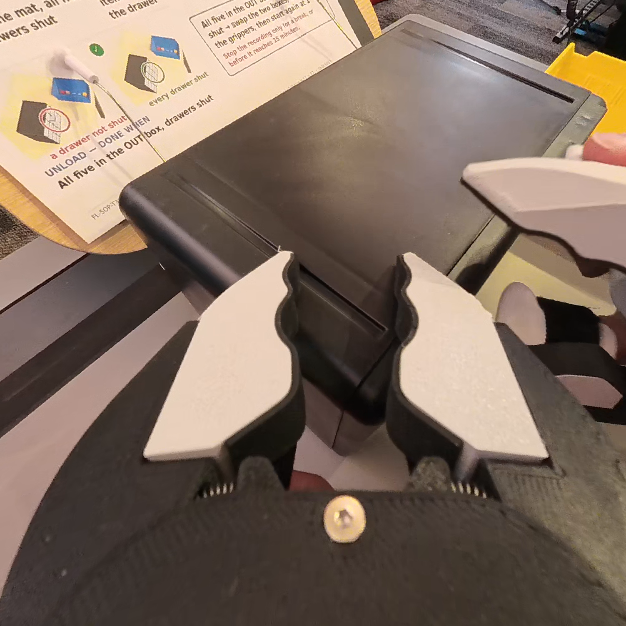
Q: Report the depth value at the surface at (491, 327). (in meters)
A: 0.086 meters
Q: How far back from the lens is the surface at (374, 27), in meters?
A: 0.296 meters
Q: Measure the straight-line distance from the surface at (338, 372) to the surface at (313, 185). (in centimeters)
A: 9.3 centimeters
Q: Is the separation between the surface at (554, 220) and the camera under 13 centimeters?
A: yes
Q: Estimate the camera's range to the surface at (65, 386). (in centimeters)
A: 34.9 centimeters
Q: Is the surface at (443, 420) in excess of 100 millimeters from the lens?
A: no
